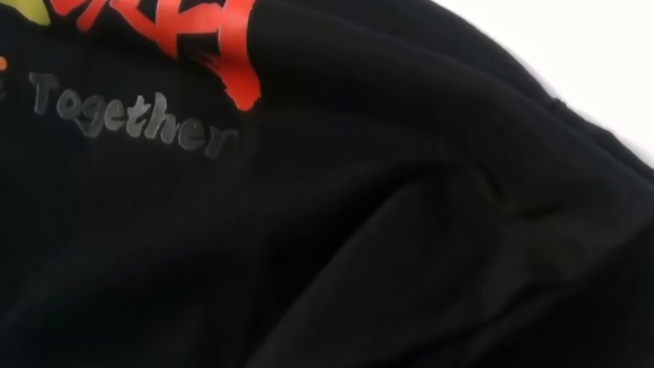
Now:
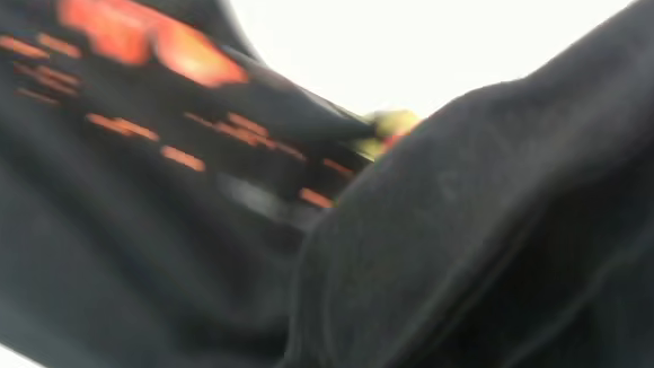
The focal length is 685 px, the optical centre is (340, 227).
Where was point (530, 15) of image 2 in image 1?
out of view
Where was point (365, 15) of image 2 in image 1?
out of view
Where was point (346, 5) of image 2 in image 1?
out of view
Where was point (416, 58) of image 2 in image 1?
out of view
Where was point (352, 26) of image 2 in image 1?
out of view
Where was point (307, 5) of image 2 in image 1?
out of view
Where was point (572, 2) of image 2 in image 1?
out of view
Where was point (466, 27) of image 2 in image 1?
out of view
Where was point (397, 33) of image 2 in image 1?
out of view
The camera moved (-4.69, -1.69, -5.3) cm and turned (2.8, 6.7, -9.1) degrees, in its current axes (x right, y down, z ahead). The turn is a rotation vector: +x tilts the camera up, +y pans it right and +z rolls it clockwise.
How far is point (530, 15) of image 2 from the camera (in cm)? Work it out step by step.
In image 1: out of view, so can't triangulate
Depth ≈ 28.8 cm
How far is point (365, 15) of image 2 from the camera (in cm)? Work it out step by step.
In image 1: out of view, so can't triangulate
Depth ≈ 29.3 cm
